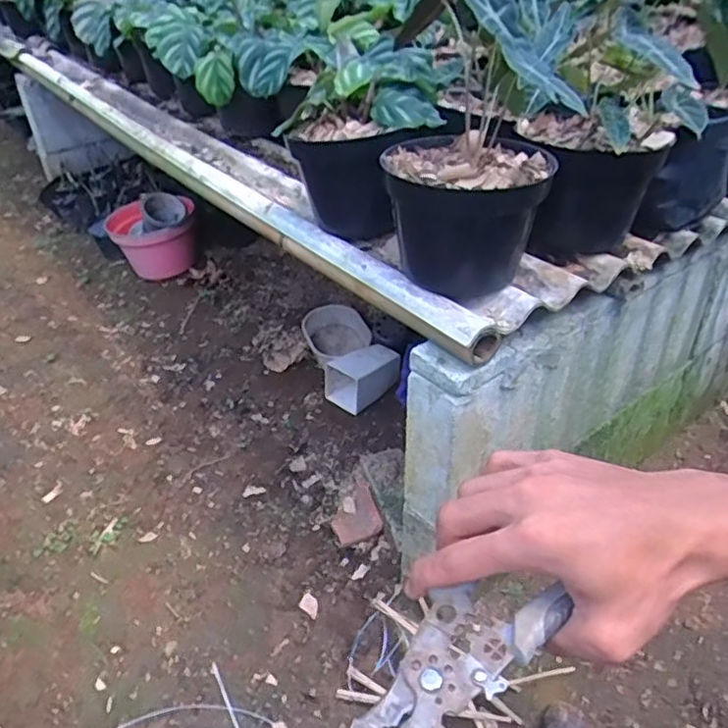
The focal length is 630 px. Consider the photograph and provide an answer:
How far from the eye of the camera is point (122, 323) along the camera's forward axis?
1.512 metres

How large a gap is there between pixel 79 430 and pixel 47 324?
0.440 meters

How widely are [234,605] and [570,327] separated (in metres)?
0.596

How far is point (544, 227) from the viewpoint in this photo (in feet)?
2.688

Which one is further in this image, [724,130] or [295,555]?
[295,555]

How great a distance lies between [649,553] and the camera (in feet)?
1.024

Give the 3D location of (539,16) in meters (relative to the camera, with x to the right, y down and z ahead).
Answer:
(0.197, -0.391, 0.704)

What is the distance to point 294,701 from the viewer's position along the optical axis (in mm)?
789

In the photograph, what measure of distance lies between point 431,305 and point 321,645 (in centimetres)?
50.1

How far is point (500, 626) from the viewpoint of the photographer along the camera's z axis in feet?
1.079

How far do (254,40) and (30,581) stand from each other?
0.939 meters

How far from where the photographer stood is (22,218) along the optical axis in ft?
6.885

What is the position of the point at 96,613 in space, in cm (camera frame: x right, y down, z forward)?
(-37.4, 34.9, 87.6)

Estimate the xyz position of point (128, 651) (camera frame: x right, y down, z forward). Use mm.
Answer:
(-315, 384, 835)

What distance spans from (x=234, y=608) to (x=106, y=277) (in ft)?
3.658

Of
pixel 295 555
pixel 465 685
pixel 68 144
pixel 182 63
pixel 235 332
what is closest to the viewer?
pixel 465 685

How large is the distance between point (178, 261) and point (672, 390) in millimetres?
1178

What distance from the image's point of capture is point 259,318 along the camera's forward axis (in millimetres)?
1489

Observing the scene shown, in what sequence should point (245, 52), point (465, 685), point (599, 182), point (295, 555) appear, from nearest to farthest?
1. point (465, 685)
2. point (599, 182)
3. point (295, 555)
4. point (245, 52)

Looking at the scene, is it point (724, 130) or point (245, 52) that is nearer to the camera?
point (724, 130)

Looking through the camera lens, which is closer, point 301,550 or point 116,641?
point 116,641

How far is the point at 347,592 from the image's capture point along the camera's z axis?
90.8cm

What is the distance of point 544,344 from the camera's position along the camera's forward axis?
0.702 m
